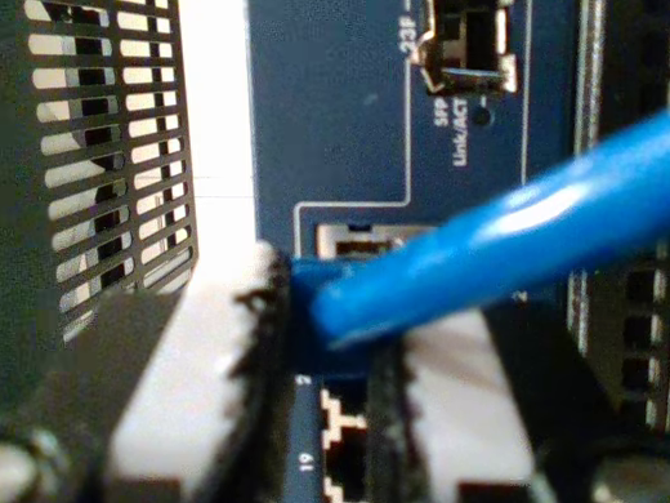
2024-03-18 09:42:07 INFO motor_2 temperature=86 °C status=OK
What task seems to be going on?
Plugging in or unplugging a network cable.
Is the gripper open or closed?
The gripper is closed around a blue connector.
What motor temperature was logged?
The logged motor temperature was 86 °C.
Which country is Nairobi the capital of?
Nairobi is the capital of Kenya.
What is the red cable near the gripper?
The cable near the gripper is blue, not red.
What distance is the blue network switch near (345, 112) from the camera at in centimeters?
Roughly 11.0 centimetres.
